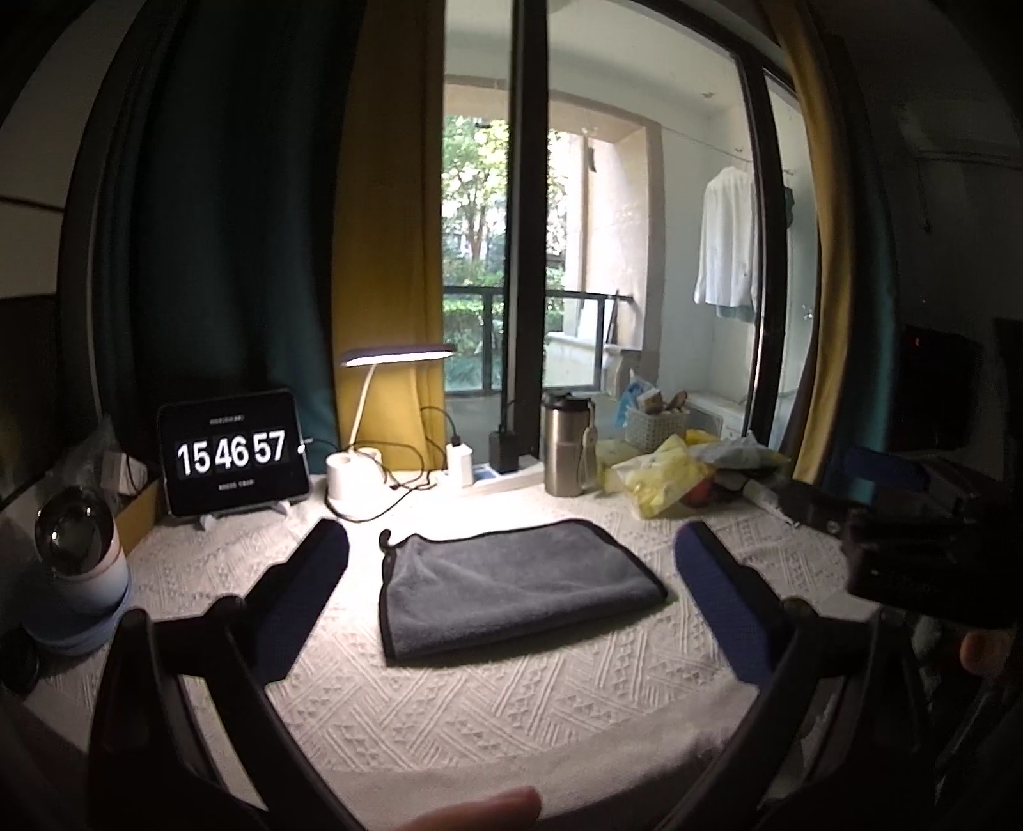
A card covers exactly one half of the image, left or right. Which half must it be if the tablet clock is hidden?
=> left
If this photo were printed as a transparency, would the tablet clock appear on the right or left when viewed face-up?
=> left
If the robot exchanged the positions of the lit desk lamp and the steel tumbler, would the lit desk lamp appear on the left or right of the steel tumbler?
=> right
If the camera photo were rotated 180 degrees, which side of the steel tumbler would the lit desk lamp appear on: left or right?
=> right
